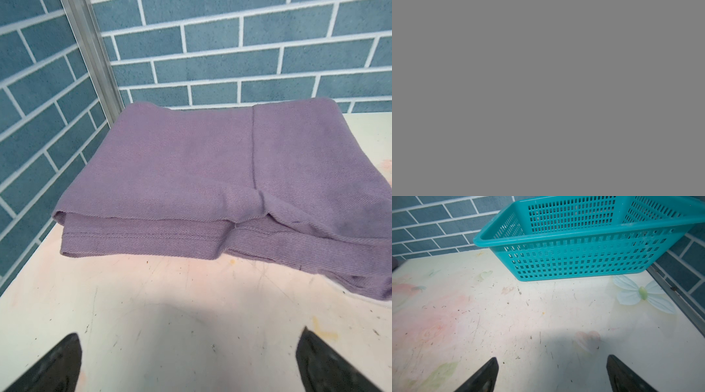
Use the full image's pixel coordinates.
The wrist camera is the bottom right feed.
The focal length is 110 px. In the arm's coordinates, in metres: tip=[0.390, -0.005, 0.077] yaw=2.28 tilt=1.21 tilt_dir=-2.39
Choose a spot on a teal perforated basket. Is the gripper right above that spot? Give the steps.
Teal perforated basket: at (578, 263)
Where the gripper would land: (556, 375)
Error right in the image: about 0.051 m
Error up in the image: about 0.156 m
Image right, in the arm's axes = (cos(yaw), sin(yaw)) = (cos(2.28), sin(2.28)) = (-0.651, 0.759)
Image up, in the arm's axes = (-sin(yaw), cos(yaw)) = (-0.759, -0.651)
Move = error right * image right + error up * image up = 0.051 * (-0.651, 0.759) + 0.156 * (-0.759, -0.651) = (-0.152, -0.063) m
Goal = tip + move = (0.390, -0.005) + (-0.152, -0.063) = (0.238, -0.068) m
Length of the move = sqrt((-0.152)^2 + (-0.063)^2) = 0.165 m
Lined up (within 0.02 m)? 0.165 >= 0.02, so no
